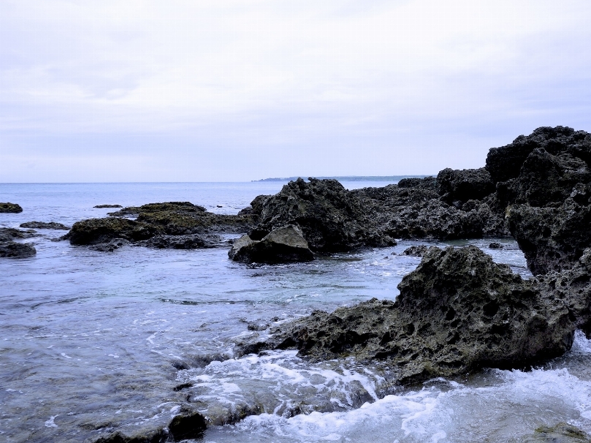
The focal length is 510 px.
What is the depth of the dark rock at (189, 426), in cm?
468.8
